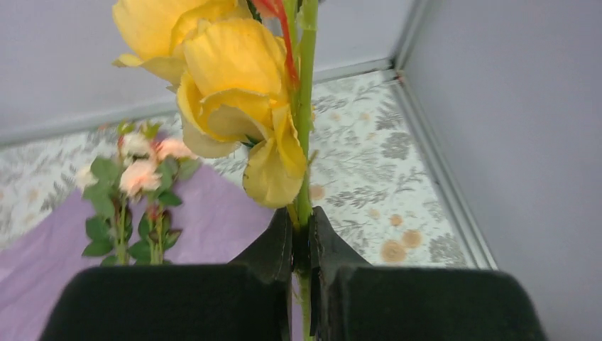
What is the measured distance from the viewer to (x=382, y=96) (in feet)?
2.031

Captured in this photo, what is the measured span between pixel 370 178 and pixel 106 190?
17.15 inches

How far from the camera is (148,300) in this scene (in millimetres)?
31

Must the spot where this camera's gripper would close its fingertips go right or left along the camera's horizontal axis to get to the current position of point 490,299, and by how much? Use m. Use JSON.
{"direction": "right", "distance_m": 0.020}

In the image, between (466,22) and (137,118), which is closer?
(466,22)

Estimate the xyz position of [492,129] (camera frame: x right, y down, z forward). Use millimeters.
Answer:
(280, -66, 452)

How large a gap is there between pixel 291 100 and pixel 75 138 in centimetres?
63.7

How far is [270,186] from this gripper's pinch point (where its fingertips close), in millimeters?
52

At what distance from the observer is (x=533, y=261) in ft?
1.427

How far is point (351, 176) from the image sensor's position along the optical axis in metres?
0.549

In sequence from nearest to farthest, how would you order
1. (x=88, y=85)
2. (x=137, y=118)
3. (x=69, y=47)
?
(x=69, y=47) < (x=88, y=85) < (x=137, y=118)

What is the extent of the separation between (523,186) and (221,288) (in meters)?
0.501

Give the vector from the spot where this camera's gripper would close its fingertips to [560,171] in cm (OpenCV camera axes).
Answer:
(30.9, -2.1, 21.5)

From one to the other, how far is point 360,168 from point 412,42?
270 millimetres

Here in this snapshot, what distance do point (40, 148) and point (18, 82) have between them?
13.8 centimetres

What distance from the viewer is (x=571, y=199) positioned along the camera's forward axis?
0.361m

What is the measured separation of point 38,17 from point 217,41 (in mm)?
476

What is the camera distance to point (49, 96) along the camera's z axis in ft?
1.678

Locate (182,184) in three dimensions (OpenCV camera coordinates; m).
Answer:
(-0.214, 0.018, 0.539)

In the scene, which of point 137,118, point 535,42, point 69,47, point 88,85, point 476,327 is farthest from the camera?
point 137,118

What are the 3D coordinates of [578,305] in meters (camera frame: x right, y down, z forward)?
(0.349, 0.167, 0.387)

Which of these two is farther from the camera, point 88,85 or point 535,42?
point 88,85

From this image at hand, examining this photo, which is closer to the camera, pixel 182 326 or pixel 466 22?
pixel 182 326

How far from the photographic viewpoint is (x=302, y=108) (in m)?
0.103

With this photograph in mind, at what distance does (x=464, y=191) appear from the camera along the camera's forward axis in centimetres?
54.3

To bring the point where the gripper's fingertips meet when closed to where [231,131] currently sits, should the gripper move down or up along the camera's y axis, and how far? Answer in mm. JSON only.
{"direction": "up", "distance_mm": 32}

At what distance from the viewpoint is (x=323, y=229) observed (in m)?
0.107
